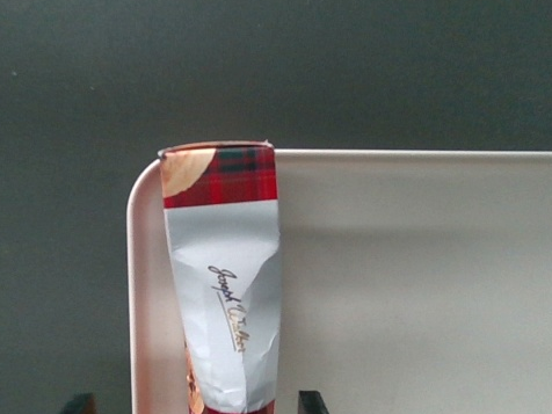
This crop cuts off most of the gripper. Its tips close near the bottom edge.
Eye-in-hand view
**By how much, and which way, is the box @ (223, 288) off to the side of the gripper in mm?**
11 mm right, more or less.

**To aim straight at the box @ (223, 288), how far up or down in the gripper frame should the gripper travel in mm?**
Nudge it 42 mm up.

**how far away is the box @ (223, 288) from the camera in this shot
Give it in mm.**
Depth: 159 mm.

